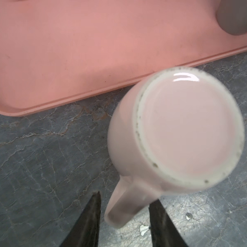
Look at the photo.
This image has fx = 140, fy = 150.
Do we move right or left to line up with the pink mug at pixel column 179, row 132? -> right
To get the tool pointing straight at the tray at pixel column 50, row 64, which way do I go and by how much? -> 8.8 cm to the left / 7.1 cm up
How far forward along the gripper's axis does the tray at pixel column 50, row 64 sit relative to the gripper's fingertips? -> 11.9 cm
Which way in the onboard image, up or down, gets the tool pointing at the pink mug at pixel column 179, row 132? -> up
